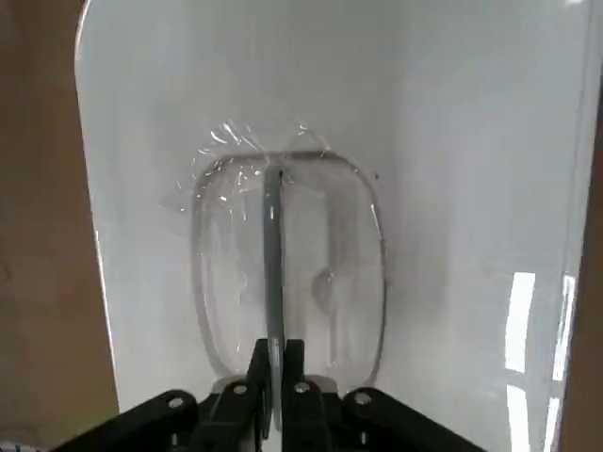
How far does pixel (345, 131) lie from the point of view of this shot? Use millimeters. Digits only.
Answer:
194
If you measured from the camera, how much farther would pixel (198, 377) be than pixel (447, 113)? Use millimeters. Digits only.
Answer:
57
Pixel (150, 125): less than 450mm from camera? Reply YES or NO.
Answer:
YES.
